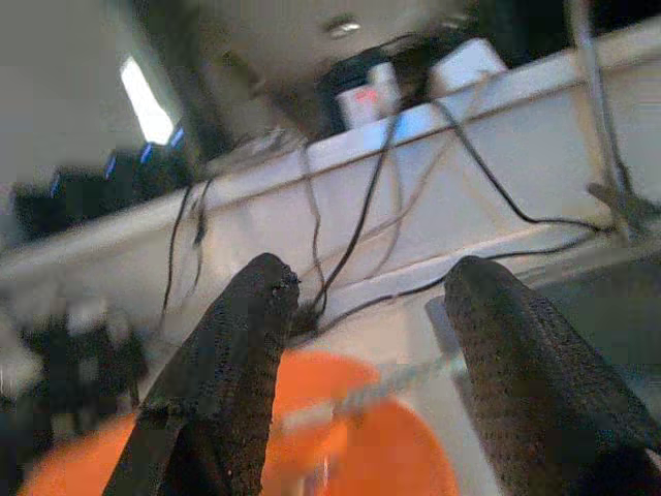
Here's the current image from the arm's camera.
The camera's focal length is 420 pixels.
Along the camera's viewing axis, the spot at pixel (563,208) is 56.1 cm out.
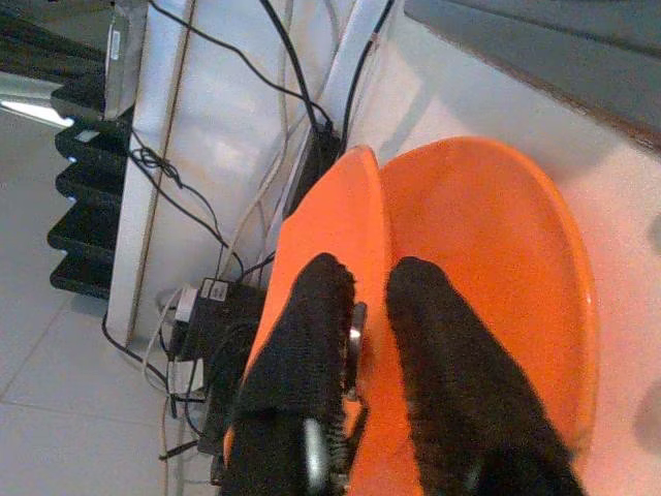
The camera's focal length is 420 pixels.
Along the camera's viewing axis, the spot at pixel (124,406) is 64.4 cm out.
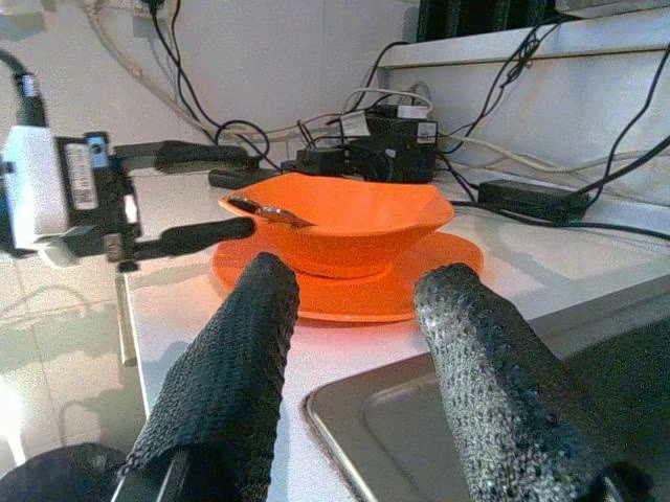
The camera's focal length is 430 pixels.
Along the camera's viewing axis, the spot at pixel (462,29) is 73.4 cm out.
